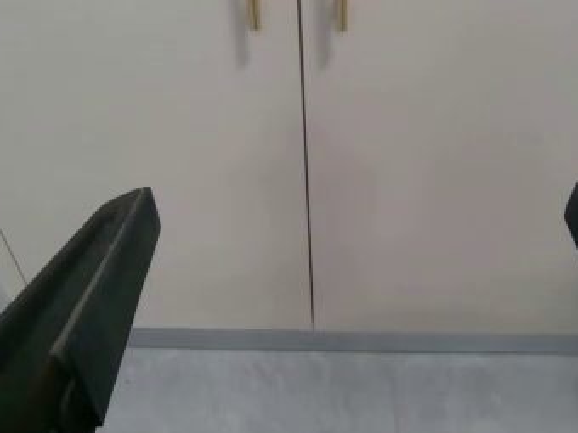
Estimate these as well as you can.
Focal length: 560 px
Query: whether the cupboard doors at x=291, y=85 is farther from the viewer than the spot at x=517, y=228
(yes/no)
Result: No
